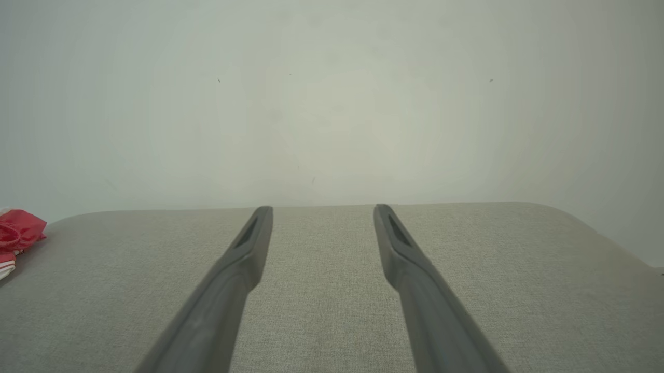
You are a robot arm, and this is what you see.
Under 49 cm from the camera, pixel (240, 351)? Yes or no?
Yes
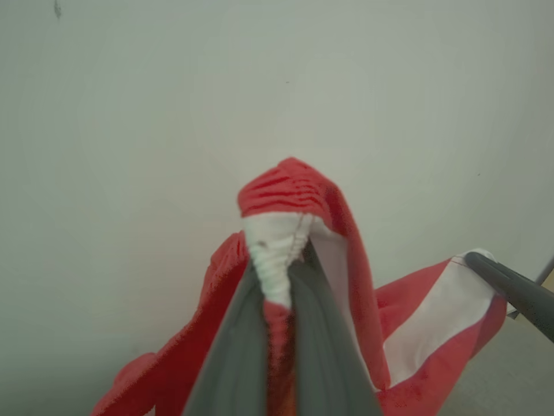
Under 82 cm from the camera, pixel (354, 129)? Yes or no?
Yes
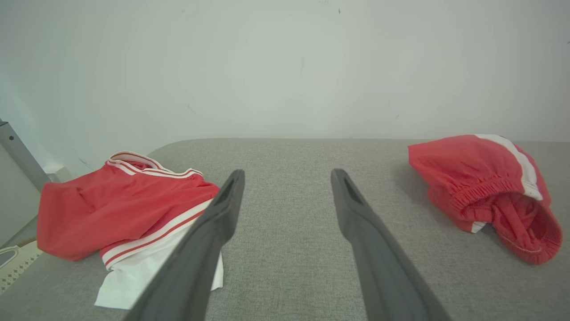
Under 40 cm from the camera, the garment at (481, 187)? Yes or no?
Yes
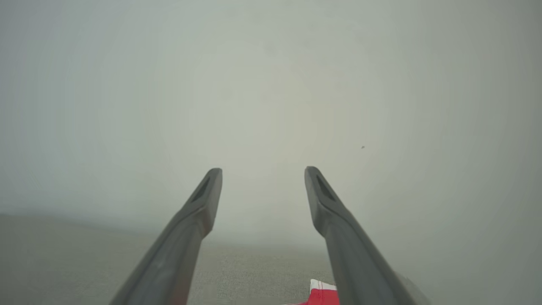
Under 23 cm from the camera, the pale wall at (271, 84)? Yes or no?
No
